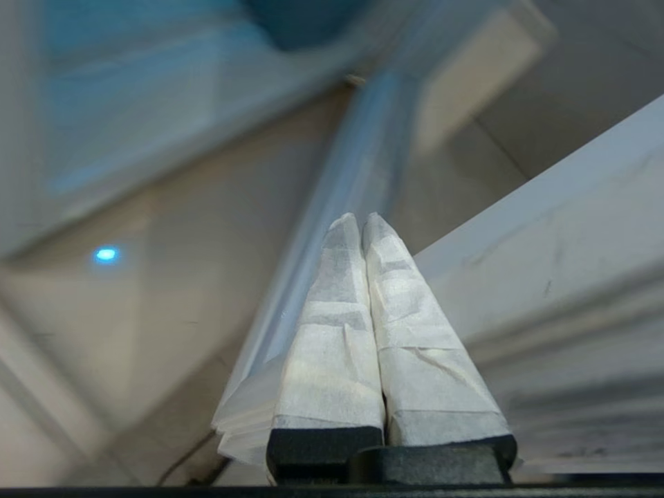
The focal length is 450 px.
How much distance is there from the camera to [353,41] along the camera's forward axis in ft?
1.36

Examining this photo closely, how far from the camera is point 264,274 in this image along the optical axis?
0.34m

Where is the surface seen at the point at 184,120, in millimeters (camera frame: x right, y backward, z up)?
(-101, -303, 88)

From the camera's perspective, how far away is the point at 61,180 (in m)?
0.24

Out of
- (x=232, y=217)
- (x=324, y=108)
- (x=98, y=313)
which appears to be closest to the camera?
(x=98, y=313)

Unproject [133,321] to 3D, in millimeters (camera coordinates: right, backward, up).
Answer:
(-126, -279, -46)

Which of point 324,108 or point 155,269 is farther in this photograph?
point 324,108

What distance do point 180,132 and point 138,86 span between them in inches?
1.60

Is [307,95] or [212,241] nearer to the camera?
[212,241]

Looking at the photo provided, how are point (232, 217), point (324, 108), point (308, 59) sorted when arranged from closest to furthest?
point (232, 217) < point (308, 59) < point (324, 108)

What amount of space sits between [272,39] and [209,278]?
20.8cm

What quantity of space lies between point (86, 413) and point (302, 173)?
25.1 cm

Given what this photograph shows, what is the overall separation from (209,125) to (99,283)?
12.9 centimetres

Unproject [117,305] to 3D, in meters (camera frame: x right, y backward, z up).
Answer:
(-0.136, -0.278, -0.036)

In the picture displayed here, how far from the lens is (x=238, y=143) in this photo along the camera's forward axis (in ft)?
1.25

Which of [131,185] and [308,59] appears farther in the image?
[308,59]

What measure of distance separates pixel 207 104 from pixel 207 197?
0.225 ft

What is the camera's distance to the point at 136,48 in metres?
0.30

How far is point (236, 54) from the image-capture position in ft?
1.15

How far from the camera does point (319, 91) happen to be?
43.7 centimetres

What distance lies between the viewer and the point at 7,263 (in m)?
0.26

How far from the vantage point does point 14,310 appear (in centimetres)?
24.9

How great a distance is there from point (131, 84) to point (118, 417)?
0.689 feet
